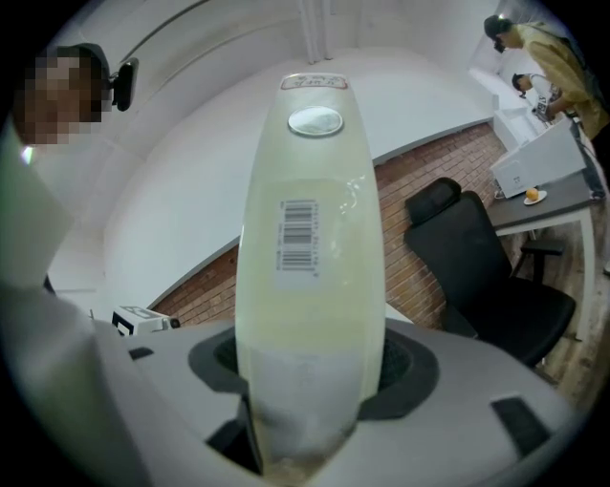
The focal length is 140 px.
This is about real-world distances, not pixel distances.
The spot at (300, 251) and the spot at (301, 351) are 5.0 cm apart.
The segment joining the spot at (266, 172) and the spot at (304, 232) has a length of 4.7 cm.
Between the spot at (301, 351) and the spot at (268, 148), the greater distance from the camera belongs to the spot at (268, 148).
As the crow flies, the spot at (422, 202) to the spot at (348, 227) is 90.3 cm.
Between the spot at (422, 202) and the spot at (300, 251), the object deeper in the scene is the spot at (422, 202).
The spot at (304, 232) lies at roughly 7.3 cm from the camera.
